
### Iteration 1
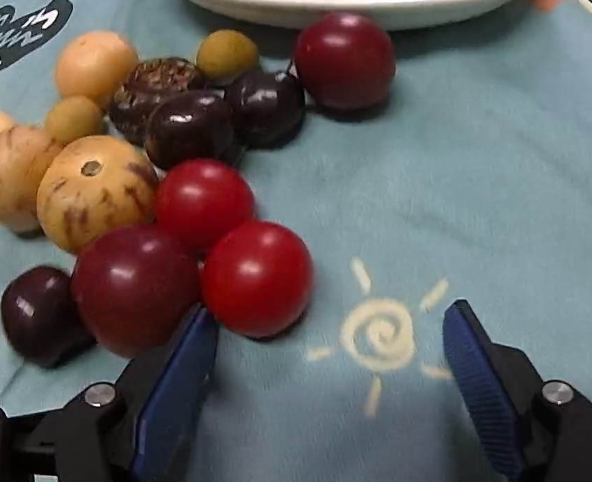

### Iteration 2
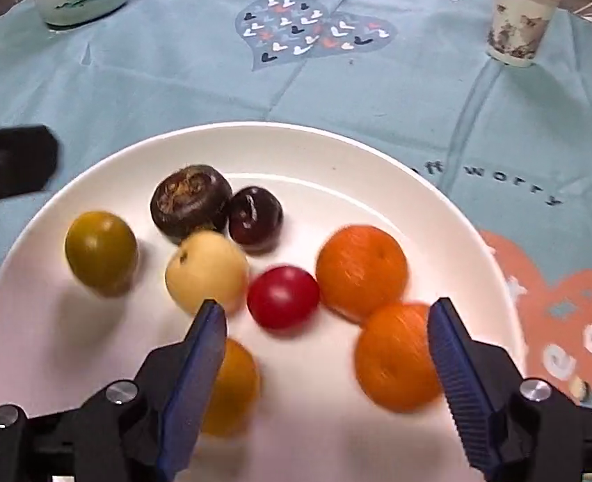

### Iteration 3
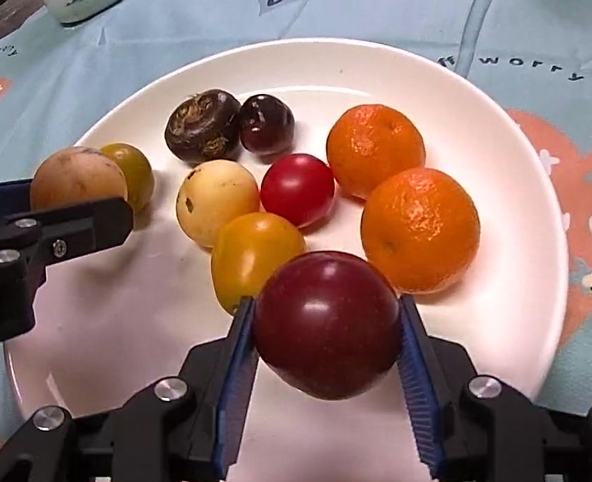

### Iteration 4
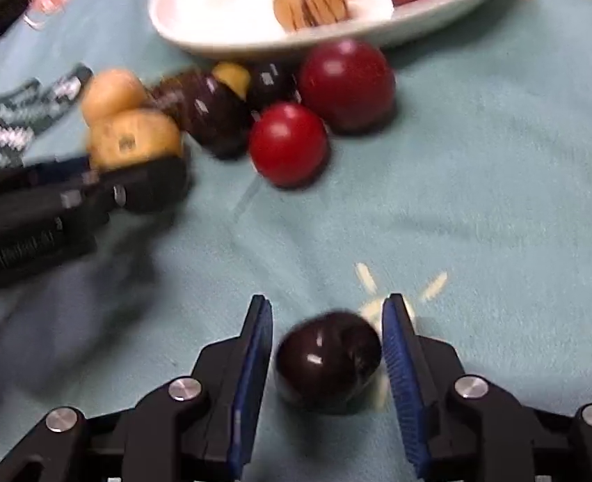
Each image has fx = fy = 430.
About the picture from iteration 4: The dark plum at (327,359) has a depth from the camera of 10.6 centimeters.
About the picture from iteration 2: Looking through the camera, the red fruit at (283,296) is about 18.7 centimeters away.
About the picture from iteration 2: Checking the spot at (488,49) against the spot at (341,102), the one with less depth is the spot at (341,102).
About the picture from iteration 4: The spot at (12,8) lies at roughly 126.0 centimeters from the camera.
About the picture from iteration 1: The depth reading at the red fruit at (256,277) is 11.1 centimeters.
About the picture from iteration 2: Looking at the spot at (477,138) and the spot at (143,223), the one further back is the spot at (477,138).
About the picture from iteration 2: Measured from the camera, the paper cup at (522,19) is 32.1 centimeters away.
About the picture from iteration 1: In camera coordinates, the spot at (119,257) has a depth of 10.7 centimeters.
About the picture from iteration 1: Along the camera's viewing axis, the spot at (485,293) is 12.6 centimeters out.
